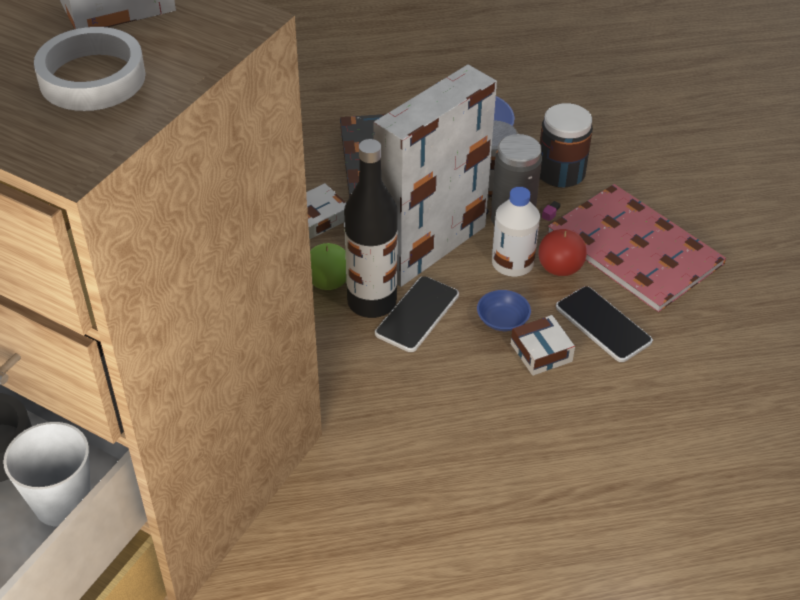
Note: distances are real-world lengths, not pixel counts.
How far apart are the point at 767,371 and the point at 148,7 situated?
3.433 feet

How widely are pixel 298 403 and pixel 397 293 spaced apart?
358 millimetres

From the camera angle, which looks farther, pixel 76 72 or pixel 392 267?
pixel 392 267

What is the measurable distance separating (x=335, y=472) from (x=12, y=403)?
43.8 centimetres

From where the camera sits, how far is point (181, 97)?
1072mm

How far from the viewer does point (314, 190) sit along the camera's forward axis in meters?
1.96

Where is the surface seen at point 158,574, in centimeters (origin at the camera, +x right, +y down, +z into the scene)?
(-28.7, 32.7, 142.0)

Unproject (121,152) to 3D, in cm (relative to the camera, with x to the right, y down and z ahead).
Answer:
(-23.8, -12.6, 101.8)

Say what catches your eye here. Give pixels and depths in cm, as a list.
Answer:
- jar [565,145]: 194.1 cm

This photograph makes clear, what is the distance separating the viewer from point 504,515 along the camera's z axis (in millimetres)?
1562

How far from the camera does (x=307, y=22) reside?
7.706 ft

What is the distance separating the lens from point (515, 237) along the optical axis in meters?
1.81

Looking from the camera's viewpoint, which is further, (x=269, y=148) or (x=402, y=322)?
(x=402, y=322)

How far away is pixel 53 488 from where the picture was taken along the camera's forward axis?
1262mm

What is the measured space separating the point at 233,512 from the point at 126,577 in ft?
0.58

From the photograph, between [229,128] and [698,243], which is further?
[698,243]

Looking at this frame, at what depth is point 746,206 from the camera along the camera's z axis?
198.4cm

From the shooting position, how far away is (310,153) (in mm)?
2071
